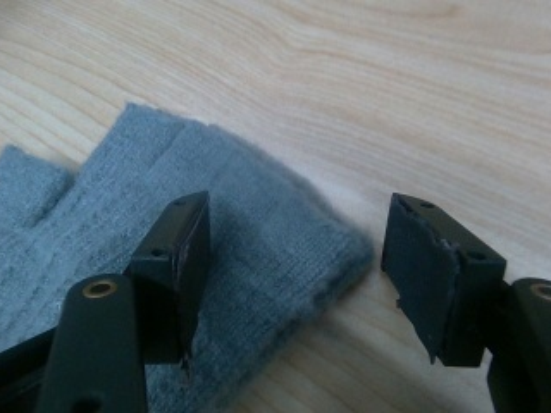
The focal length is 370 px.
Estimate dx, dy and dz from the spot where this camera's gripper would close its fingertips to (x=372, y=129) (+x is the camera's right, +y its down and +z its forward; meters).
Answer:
(0.030, -0.035, 0.020)

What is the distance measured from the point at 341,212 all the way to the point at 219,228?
43mm

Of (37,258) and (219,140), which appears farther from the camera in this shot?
(219,140)

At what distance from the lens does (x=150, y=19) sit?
173mm

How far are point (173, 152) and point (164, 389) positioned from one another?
0.064 meters

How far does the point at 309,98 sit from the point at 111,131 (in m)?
0.072

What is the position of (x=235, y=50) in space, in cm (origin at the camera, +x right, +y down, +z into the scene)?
(-1.7, -6.6, 15.7)

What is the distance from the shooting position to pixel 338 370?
0.330 ft

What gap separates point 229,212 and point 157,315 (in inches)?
1.44

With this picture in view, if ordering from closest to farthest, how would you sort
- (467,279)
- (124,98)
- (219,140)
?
(467,279)
(219,140)
(124,98)

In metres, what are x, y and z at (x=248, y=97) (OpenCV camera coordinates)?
(-0.011, -0.043, 0.146)

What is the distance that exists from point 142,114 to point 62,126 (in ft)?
0.168

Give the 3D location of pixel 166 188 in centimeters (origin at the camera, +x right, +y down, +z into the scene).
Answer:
(-3.0, -0.5, 10.2)

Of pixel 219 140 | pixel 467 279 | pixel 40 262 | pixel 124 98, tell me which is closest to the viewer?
pixel 467 279

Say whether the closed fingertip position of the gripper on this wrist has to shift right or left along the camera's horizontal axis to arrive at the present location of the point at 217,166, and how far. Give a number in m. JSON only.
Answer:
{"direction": "left", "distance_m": 0.021}

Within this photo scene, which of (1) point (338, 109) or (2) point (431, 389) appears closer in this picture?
(2) point (431, 389)

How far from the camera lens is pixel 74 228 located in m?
0.099

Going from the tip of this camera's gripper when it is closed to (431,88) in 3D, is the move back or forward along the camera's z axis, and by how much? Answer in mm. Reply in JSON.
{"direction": "forward", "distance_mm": 24}

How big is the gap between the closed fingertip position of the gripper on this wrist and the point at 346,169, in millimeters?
32

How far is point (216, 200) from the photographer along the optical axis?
10.0cm

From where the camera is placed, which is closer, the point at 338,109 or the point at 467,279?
the point at 467,279

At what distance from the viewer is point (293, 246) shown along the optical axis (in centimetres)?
9.1

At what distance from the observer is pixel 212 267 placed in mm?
93

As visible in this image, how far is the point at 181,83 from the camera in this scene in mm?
153

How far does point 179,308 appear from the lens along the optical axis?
6.8 centimetres

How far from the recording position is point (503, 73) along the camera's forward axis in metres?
0.136
